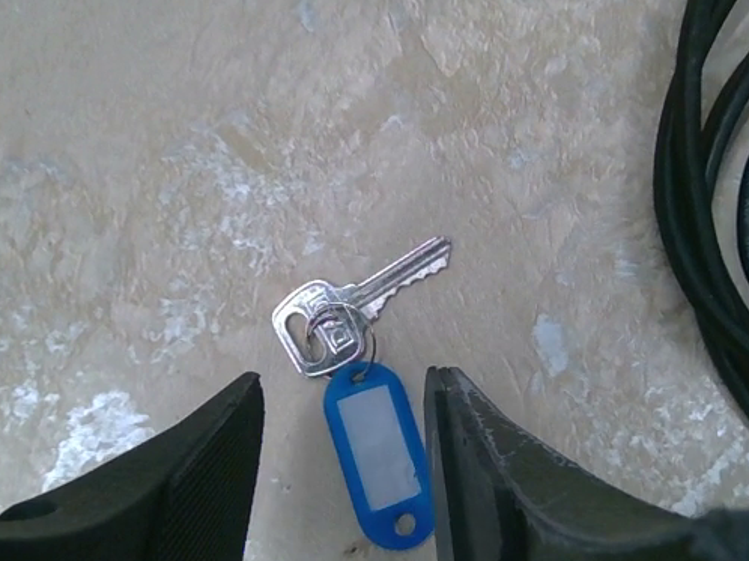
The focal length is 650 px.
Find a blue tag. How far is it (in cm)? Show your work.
Position in the image: (379, 448)
Endpoints: (353, 365), (410, 547)
Size in pixels = sqrt((410 - 353)**2 + (547 - 365)**2) = 191 px
Physical size ~ 4.9 cm
Distance = focal length * physical size / size in pixels = 650 * 4.9 / 191 = 16.7 cm
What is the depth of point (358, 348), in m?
0.175
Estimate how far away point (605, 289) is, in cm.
17.4
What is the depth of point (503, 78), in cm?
18.4
